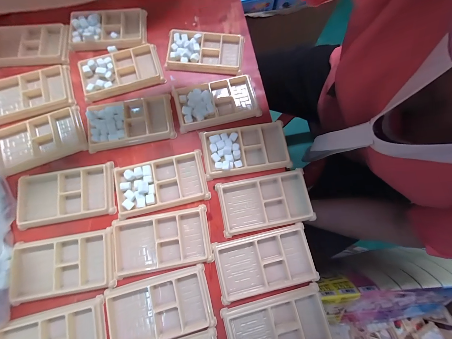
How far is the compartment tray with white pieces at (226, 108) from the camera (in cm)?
33.5
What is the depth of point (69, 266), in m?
0.275
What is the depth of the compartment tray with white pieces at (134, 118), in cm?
32.6
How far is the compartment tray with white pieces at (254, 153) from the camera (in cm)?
31.7
